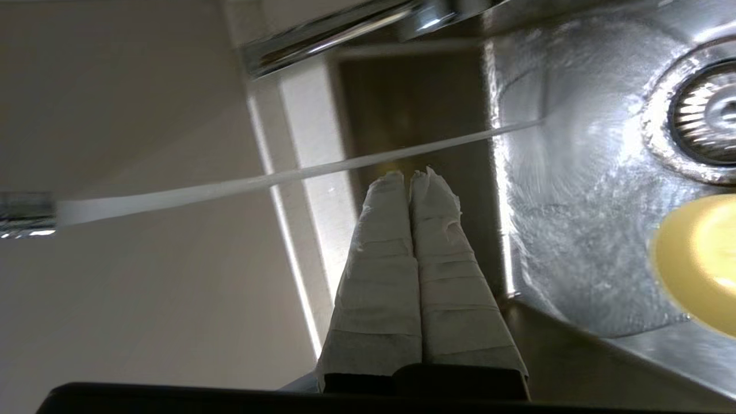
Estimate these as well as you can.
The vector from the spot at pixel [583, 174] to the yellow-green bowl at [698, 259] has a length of 0.125 meters.
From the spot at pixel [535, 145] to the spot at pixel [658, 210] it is 0.138 meters.
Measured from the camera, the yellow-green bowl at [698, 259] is 0.313 meters away.
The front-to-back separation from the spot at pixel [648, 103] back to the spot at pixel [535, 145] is 0.108 meters.
